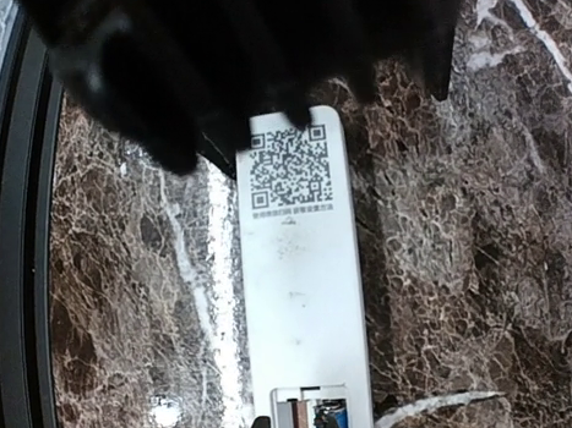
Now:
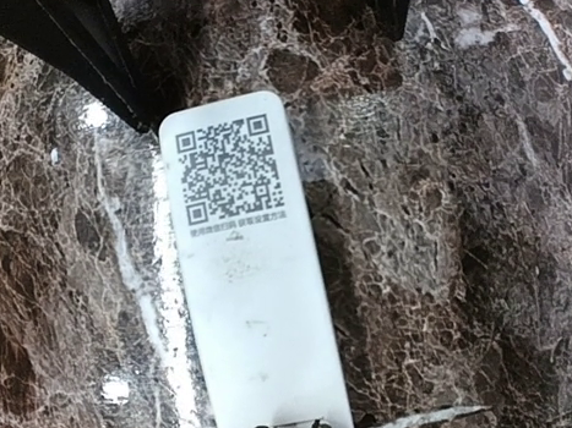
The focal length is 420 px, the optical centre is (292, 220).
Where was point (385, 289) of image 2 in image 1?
[405, 281]
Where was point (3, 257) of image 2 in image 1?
[74, 255]
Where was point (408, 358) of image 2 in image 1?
[426, 344]
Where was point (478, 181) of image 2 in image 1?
[488, 187]
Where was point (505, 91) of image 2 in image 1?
[513, 106]
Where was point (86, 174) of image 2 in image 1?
[151, 184]
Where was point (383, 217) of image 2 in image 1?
[404, 219]
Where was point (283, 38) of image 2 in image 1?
hidden
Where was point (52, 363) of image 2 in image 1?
[112, 346]
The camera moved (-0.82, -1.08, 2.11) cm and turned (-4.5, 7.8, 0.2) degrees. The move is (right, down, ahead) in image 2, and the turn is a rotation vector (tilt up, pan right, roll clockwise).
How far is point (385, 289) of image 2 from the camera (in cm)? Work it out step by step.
Same point in image 1: (405, 281)
Lens distortion: small
Without the rotation = (405, 281) rotated by (4.5, -7.8, -0.2) degrees = (345, 246)
Parallax in y = 246 - 289 = -43 px
Pixels from centre = 246 - 220 = 26 px
Depth = (focal length * move down - pixels from centre * move ahead) / parallax = (420 * (-1.08) - 26 * 2.11) / (-43) = (-453.6 - 54.86) / (-43) = -508.46 / (-43) = 11.8 cm
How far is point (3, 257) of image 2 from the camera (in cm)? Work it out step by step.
Same point in image 1: (74, 255)
Lens distortion: too large to triangulate
Depth: about 13.1 cm
